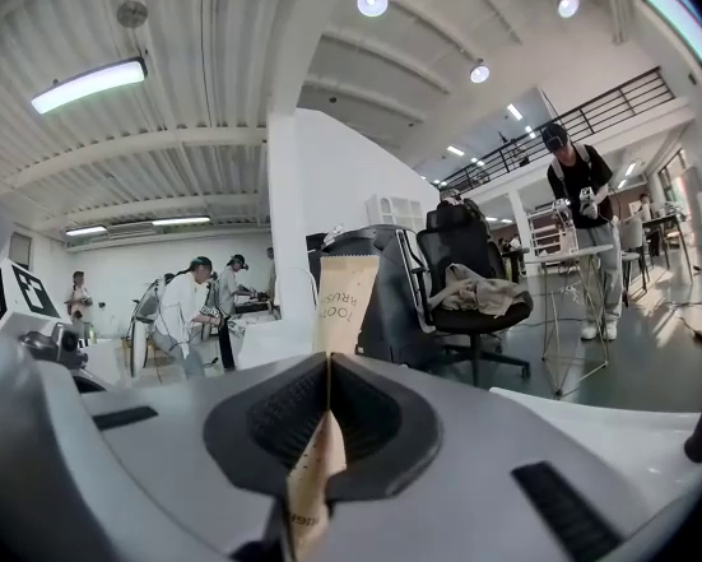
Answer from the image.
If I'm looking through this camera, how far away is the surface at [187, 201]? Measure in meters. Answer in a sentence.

That's 2.66 metres.

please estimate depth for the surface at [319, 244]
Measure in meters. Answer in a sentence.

It's about 1.95 metres away.

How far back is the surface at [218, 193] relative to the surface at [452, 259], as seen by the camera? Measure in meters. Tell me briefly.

Around 1.57 metres deeper.

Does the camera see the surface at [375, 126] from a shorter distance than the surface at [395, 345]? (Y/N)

N

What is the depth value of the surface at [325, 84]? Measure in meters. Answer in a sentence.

It's about 3.49 metres away.

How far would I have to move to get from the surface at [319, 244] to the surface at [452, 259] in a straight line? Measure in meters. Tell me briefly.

Estimated: 1.26 metres.

